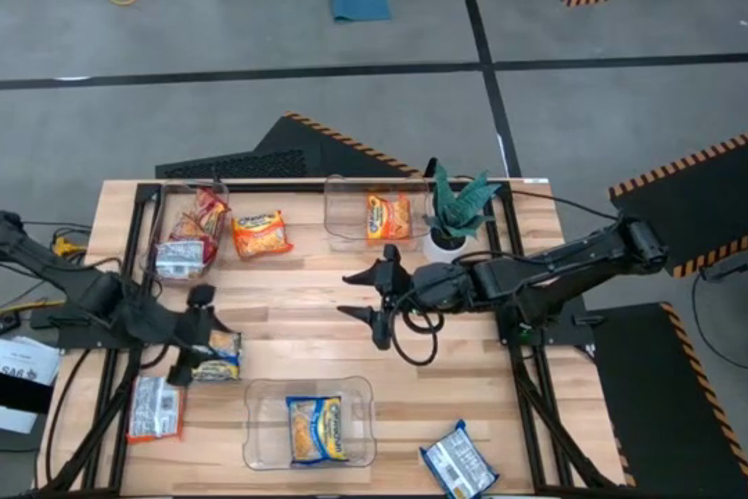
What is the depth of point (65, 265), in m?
0.70
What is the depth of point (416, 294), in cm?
71.7
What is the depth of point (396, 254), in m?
0.78
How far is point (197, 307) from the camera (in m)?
0.75
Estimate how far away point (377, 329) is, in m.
0.71
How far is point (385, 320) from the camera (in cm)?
71.4
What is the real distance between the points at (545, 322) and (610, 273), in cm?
19.5
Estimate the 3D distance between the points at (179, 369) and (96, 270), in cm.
21.3
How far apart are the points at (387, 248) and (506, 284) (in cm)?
20.4
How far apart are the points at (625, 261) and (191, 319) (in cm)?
69.0
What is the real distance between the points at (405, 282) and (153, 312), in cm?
39.7
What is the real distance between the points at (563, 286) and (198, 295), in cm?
68.3
